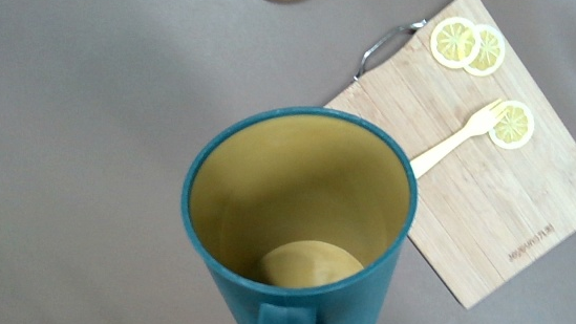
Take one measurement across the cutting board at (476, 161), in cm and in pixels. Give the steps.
True span ≈ 32.6 cm
Endpoints: (398, 53), (543, 254)
Span in pixels = √((543 - 398)² + (254 - 53)²) = 248 px
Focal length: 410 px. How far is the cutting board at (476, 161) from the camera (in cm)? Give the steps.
Distance from the camera = focal length · true span / span in pixels = 410 · 32.6 / 248 = 53.9 cm
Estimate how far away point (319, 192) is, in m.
0.19
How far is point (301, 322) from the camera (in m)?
0.12
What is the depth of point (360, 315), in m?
0.15
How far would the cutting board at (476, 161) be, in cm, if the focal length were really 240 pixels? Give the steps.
Distance from the camera = focal length · true span / span in pixels = 240 · 32.6 / 248 = 31.5 cm
